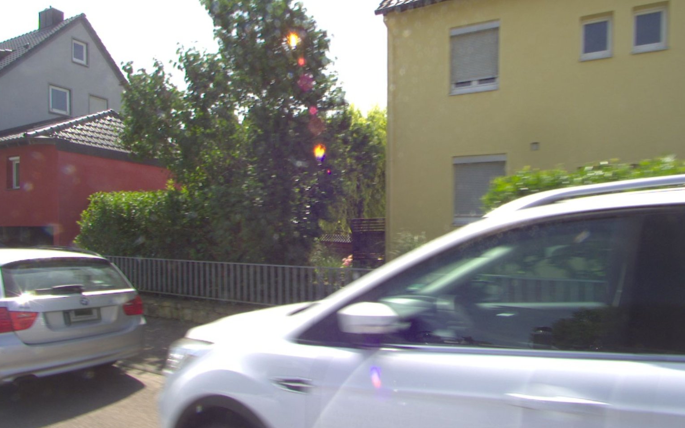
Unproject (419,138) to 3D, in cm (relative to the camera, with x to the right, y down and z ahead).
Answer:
(173, -162, 1001)

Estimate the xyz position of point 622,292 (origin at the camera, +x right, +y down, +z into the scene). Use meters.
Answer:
(1.60, 0.43, 2.50)

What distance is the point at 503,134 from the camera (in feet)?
30.3

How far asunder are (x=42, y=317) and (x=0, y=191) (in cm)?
1673

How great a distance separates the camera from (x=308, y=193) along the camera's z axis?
865 cm

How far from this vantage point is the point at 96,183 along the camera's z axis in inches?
644

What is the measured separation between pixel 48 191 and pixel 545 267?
700 inches

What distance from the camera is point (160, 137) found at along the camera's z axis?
311 inches

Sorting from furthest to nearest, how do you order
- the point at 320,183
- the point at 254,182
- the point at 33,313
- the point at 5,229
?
1. the point at 5,229
2. the point at 320,183
3. the point at 254,182
4. the point at 33,313

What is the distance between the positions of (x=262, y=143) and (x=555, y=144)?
18.8 ft

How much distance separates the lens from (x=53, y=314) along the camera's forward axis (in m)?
3.91

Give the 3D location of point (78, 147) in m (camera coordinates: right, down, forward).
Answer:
(-9.38, -2.24, 15.78)

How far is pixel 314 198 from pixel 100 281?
4.97 metres

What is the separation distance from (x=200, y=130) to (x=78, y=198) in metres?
10.1

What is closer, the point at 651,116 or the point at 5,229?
the point at 651,116

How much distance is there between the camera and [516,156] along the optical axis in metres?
9.08

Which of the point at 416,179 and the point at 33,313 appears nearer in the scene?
the point at 33,313

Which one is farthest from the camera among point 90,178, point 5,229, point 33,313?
point 5,229

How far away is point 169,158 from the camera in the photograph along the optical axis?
7.77 meters

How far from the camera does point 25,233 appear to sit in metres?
19.6

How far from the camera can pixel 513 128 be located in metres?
9.14

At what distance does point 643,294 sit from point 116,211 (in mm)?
8705

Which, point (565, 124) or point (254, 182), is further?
point (565, 124)
